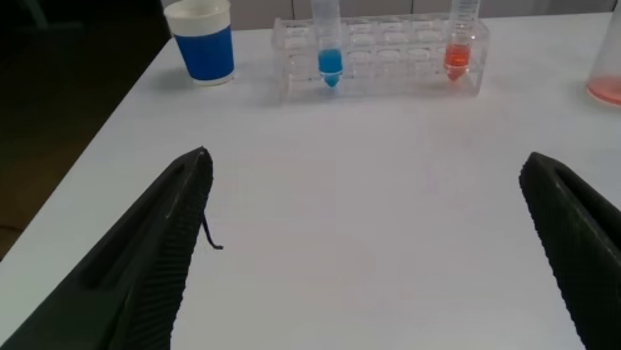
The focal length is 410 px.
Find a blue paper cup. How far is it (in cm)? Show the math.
Position in the image: (198, 15)
Endpoints: (176, 43), (231, 39)
Span in the image = √((231 − 176)² + (43 − 39)²) = 55 px
True span ≈ 6.6 cm
Depth = focal length × true span / span in the image = 410 × 6.6 / 55 = 49.2 cm
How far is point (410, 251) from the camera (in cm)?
30.9
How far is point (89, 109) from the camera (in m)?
2.057
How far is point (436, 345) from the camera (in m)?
0.253
